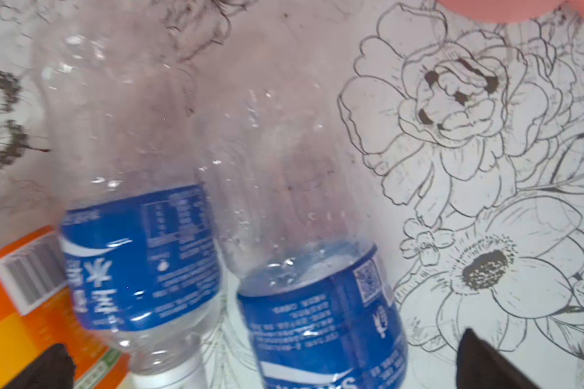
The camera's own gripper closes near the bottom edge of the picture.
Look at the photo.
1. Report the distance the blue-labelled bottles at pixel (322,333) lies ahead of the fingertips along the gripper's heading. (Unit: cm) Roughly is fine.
4 centimeters
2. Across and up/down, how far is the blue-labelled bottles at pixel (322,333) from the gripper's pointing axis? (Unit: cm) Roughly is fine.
2 centimeters to the right and 3 centimeters down
